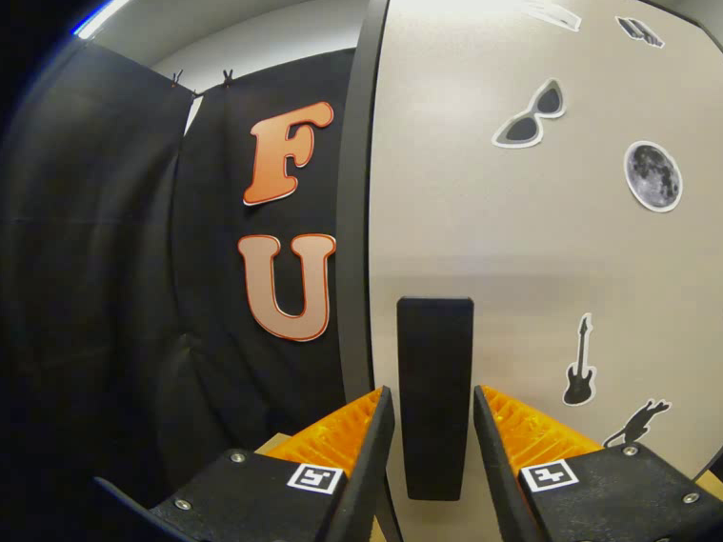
1. How far away from the viewer does the spot at pixel (647,163) sit?
4.0 inches
2. How far away from the viewer does the spot at pixel (538,181) sit?
4.9 inches
3. How far away from the viewer does the spot at pixel (367,276) sit?
5.9 inches
4. How far away from the viewer does the spot at pixel (574,53) sit?
4.1 inches
5. How far away from the viewer does the spot at pixel (436,270) sit?
5.6 inches
6. How far away from the viewer does the spot at pixel (300,296) sit?
28.9 inches
7. how far away is the spot at pixel (291,177) from the camera in this shot
29.6 inches
8. How far apart, point to point, are the spot at pixel (574,53) and the spot at pixel (647,163)?
3.5 inches
